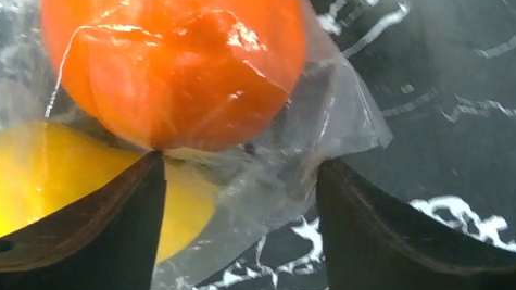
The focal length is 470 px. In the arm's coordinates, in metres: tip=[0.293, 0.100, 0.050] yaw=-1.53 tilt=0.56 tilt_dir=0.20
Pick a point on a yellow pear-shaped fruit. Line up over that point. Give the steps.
Yellow pear-shaped fruit: at (38, 164)
Going straight down, the gripper lands at: (248, 116)
Error right in the picture ≈ -0.069 m
Error up in the picture ≈ -0.007 m
Picture right, in the arm's axes = (cos(yaw), sin(yaw)) = (cos(-1.53), sin(-1.53)) = (0.041, -0.999)
Picture up, in the arm's axes = (-sin(yaw), cos(yaw)) = (0.999, 0.041)
Move = error right × picture right + error up × picture up = -0.069 × (0.041, -0.999) + (-0.007) × (0.999, 0.041) = (-0.010, 0.069) m
New position = tip + move = (0.293, 0.100) + (-0.010, 0.069) = (0.283, 0.169) m
Distance to move = √((-0.010)² + 0.069²) = 0.070 m
Lined up already (within 0.02 m)? 0.070 ≥ 0.02, so no
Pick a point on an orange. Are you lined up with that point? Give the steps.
Orange: at (172, 16)
Going straight down, the gripper lands at: (248, 116)
Error right in the picture ≈ -0.017 m
Error up in the picture ≈ 0.046 m
Picture right, in the arm's axes = (cos(yaw), sin(yaw)) = (cos(-1.53), sin(-1.53)) = (0.041, -0.999)
Picture up, in the arm's axes = (-sin(yaw), cos(yaw)) = (0.999, 0.041)
Move = error right × picture right + error up × picture up = -0.017 × (0.041, -0.999) + 0.046 × (0.999, 0.041) = (0.045, 0.019) m
New position = tip + move = (0.293, 0.100) + (0.045, 0.019) = (0.338, 0.119) m
Distance to move = √(0.045² + 0.019²) = 0.049 m
Lined up (within 0.02 m)? 0.049 ≥ 0.02, so no
